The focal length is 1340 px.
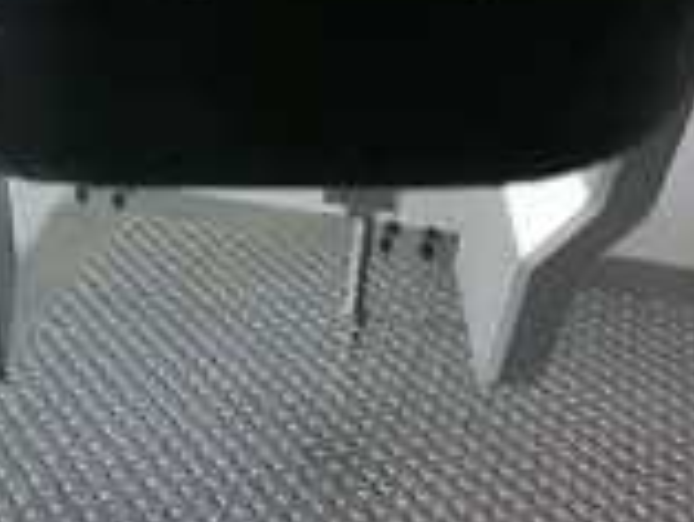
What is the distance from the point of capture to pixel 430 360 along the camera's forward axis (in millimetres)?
869

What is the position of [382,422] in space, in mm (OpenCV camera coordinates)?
(20, 95, 799)

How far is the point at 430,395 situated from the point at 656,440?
12.9 cm

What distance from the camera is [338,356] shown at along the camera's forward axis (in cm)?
86.0

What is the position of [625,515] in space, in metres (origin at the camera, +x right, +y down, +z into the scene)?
(0.146, 0.135, 0.742)

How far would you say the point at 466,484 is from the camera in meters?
0.750

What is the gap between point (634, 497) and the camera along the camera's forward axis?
0.760 meters

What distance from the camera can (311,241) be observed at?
1.005 meters

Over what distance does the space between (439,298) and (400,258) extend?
63 mm

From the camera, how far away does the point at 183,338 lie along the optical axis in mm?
856

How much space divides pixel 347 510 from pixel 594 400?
0.664 ft

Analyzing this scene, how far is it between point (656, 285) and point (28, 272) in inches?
17.45

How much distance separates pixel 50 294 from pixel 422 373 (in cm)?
25.2

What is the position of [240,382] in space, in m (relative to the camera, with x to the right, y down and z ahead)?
(-0.064, 0.074, 0.817)

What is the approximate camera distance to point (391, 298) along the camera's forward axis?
93.7 centimetres

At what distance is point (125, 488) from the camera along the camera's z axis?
709 millimetres

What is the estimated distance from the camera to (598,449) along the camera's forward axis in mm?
799
